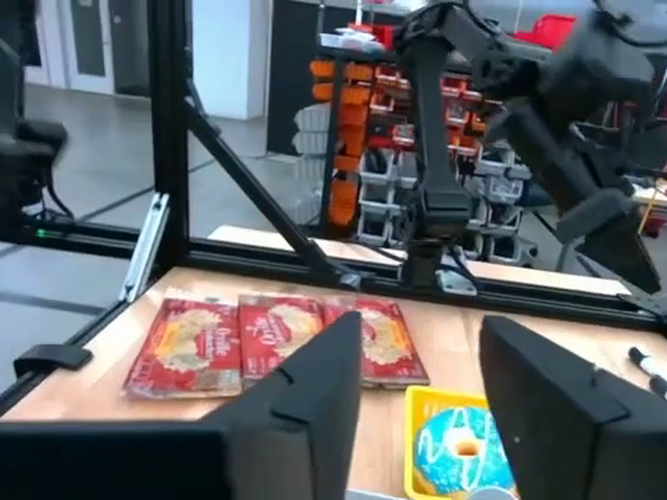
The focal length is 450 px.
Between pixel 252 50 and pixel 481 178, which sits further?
pixel 252 50

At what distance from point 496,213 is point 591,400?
223.5 cm

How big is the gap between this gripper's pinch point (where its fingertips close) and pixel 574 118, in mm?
346

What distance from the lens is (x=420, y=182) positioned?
1.937 feet

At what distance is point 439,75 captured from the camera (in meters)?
0.61

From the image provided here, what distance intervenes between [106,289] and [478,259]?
70.74 inches

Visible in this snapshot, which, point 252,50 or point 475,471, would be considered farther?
point 252,50

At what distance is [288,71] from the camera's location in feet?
12.63

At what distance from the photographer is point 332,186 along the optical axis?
262.1 cm

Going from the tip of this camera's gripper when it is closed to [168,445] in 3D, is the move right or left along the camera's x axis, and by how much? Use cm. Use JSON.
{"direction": "left", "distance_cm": 3.4}

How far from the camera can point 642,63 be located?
331 millimetres

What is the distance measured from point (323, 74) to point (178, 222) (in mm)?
2029

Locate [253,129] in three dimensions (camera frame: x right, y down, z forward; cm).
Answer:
(-83.4, -128.0, 487.6)

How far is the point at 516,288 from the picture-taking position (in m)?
0.66

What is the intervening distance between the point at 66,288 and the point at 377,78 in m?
1.75

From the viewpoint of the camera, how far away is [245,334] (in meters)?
0.49

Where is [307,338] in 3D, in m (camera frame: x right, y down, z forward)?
(-0.027, 0.098, 0.504)

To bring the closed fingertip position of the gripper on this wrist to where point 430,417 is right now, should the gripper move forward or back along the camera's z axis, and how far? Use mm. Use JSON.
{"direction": "forward", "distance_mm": 248}

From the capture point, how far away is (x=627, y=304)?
0.64 meters

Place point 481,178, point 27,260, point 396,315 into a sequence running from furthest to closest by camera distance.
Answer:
1. point 27,260
2. point 481,178
3. point 396,315

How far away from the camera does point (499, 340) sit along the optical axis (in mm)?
88

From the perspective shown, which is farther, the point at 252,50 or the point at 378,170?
the point at 252,50

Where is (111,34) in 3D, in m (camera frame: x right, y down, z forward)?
(-2.327, -2.288, 4.958)

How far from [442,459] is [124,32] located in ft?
18.84

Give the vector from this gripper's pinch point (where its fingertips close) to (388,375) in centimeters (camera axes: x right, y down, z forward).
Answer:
(3.5, 10.8, 34.3)

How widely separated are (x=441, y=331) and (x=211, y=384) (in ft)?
0.93

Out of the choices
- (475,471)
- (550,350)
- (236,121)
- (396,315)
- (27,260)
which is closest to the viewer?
(550,350)
